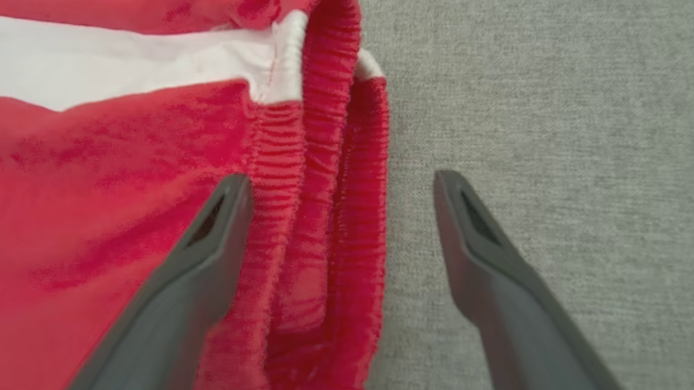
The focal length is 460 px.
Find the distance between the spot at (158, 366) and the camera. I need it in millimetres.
about 65 mm

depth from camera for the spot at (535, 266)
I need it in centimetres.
about 13.1 cm

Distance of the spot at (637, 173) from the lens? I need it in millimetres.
about 135 mm

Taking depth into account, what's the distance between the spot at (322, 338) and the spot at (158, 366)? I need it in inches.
about 2.4 in

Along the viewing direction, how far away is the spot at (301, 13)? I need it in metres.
about 0.105 m

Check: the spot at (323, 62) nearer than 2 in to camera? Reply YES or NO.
NO

